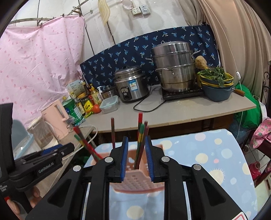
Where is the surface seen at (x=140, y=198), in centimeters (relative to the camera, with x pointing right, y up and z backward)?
(1.3, -25.4, -24.0)

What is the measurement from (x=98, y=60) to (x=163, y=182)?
3.734 feet

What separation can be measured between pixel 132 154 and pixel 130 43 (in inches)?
36.75

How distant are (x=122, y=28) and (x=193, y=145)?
1186 millimetres

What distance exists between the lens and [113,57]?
915 mm

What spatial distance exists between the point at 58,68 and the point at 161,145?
108.2cm

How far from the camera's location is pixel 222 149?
27.1 cm

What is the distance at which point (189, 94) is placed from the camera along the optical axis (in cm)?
59.3

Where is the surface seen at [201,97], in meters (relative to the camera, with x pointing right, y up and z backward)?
(0.424, 0.105, -0.584)

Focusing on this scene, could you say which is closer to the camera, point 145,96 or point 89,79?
point 145,96

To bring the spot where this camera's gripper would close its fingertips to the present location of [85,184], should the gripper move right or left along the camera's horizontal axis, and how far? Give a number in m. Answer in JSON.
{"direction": "left", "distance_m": 0.040}

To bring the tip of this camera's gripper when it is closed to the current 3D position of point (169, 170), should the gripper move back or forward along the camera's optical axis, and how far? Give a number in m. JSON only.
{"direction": "back", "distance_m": 0.066}

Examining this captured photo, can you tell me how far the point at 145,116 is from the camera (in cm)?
58.7

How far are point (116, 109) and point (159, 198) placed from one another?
2.172 feet

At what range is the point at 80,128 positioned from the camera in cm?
63.0

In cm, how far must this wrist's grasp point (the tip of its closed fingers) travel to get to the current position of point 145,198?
24.1

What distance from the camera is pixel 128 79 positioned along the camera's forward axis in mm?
722

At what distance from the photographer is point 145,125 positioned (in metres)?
0.205

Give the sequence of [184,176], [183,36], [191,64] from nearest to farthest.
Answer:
[184,176]
[191,64]
[183,36]

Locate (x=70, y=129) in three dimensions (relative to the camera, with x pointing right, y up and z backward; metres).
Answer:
(-0.482, -0.112, -0.655)

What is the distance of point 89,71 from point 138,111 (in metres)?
0.809

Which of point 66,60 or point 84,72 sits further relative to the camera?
point 84,72

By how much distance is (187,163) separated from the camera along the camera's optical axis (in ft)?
0.973

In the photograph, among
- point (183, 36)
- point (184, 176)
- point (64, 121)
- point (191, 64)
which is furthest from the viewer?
point (183, 36)

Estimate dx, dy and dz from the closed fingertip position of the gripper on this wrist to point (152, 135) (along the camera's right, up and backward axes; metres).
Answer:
(0.102, -0.099, -0.521)

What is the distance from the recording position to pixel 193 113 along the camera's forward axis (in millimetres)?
477

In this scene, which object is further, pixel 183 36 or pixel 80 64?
pixel 80 64
